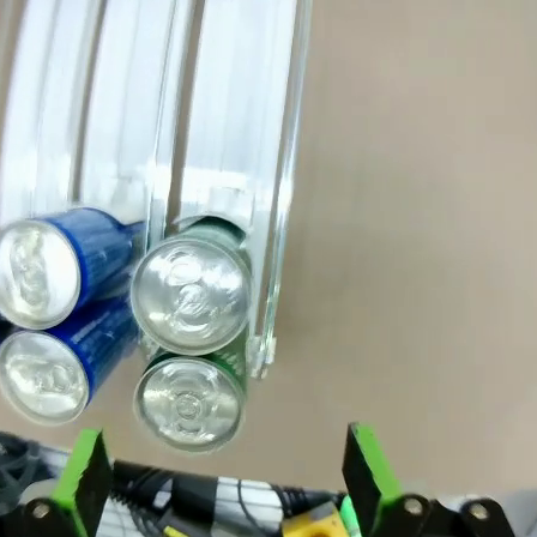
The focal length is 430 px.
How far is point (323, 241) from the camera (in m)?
0.309
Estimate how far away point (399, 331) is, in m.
0.324
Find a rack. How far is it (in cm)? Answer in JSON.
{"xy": [98, 113], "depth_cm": 28.5}
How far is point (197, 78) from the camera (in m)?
0.276
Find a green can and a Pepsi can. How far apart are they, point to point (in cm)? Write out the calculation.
Green can: at (189, 396), depth ≈ 18.8 cm
Pepsi can: at (50, 264), depth ≈ 17.7 cm
Gap in the image plane ≈ 8.3 cm
Depth gap = 18.8 - 17.7 = 1.1 cm
Straight-line distance = √(gap in the image plane² + depth gap²) = √(8.3² + 1.1²) = 8.4 cm
